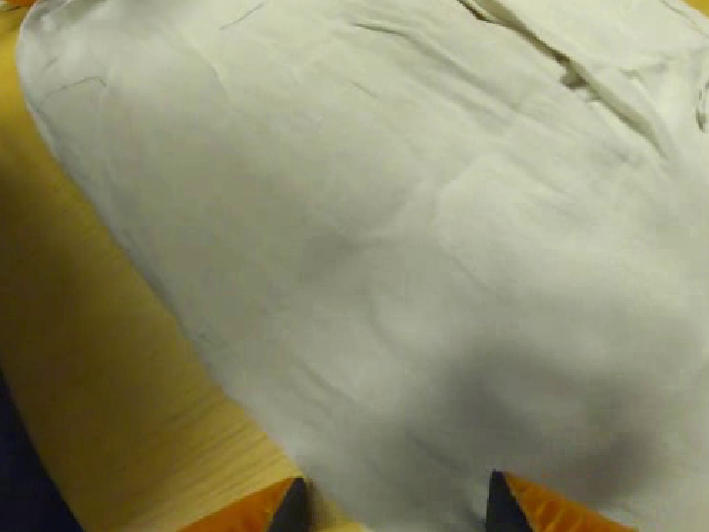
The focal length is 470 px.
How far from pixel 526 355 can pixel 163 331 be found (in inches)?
5.01

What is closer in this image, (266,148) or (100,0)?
(266,148)

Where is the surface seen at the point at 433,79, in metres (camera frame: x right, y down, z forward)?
(0.034, -0.096, 0.189)

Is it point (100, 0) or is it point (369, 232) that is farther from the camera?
point (100, 0)

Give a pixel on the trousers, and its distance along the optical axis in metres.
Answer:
(466,199), 0.164 metres

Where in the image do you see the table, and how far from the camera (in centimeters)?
(96,369), 15.1 centimeters

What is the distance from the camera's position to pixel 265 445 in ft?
0.453

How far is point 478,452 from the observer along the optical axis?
0.129 meters

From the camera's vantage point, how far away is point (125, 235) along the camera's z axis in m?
0.170

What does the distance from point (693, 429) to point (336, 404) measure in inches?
5.13

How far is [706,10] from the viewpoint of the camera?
8.83 inches

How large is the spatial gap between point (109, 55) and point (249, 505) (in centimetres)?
27.1

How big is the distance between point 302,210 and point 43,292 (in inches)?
4.70

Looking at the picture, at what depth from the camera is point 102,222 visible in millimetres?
175

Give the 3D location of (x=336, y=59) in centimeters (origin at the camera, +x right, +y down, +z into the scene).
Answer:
(-1.0, -11.2, 19.9)

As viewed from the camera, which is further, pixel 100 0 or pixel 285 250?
pixel 100 0

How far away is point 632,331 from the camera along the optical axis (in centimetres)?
13.9

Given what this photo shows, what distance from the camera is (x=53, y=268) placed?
168 millimetres

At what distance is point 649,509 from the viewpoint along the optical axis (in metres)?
0.113
